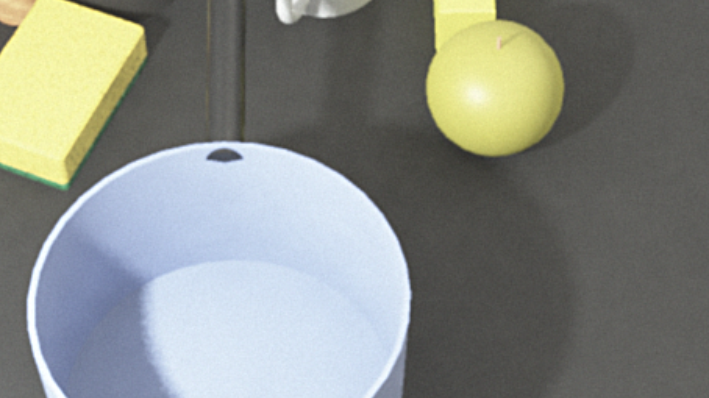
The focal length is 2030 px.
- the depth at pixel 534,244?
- 1.22 m.
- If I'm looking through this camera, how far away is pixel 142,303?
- 1.19 m.
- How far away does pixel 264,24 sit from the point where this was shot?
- 1.32 m.
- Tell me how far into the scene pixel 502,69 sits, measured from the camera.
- 1.20 m.
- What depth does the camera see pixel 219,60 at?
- 1.14 m.
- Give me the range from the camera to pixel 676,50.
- 1.31 m.
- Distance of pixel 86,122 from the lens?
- 1.24 m.
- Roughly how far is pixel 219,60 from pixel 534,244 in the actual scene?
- 0.23 m.
